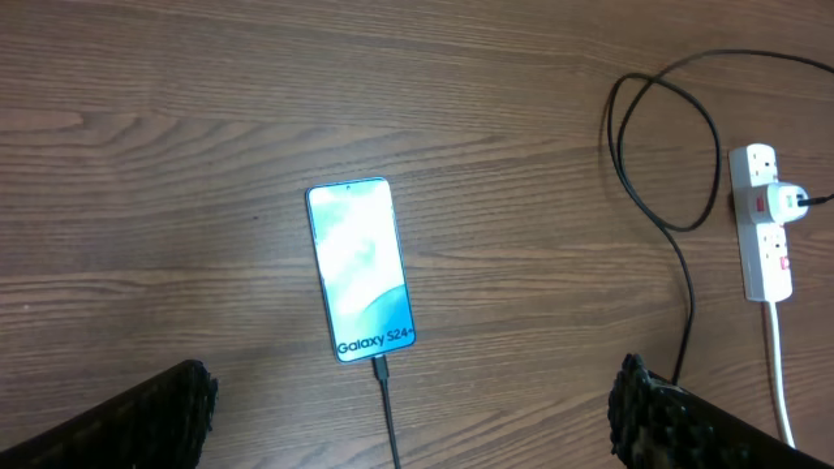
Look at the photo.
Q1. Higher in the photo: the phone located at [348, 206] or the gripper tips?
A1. the phone located at [348, 206]

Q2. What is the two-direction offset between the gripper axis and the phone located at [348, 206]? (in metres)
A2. left by 0.062 meters; down by 0.072 meters

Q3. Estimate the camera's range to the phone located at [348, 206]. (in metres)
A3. approx. 0.379 meters

